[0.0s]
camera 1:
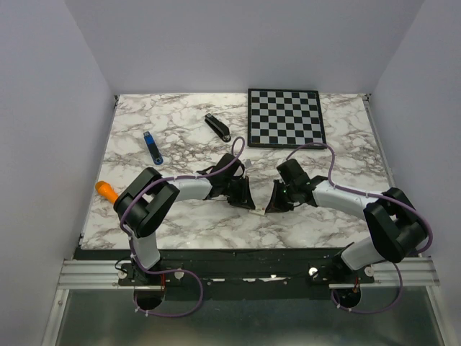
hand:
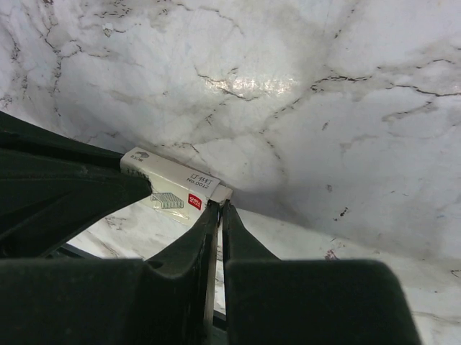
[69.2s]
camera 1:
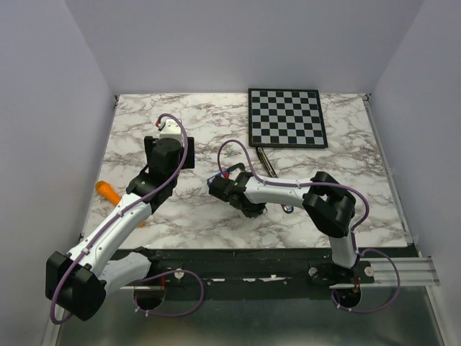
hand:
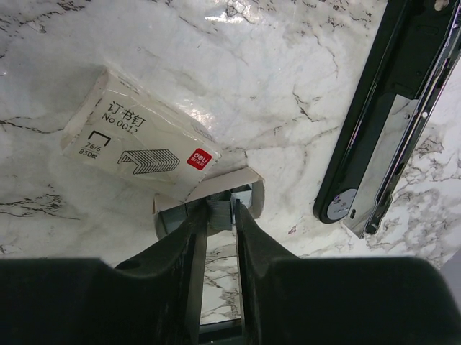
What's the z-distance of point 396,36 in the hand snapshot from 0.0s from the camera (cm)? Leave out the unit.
8.4
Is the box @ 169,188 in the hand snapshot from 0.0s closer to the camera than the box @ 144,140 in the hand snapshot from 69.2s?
no
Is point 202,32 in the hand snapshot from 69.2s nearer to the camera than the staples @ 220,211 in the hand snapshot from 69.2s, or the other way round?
point 202,32 in the hand snapshot from 69.2s
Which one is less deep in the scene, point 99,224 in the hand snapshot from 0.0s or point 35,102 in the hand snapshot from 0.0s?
point 35,102 in the hand snapshot from 0.0s
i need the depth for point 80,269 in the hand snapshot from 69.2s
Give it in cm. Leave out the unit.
3.6
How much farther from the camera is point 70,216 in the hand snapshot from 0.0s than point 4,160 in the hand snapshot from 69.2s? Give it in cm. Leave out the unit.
2.9
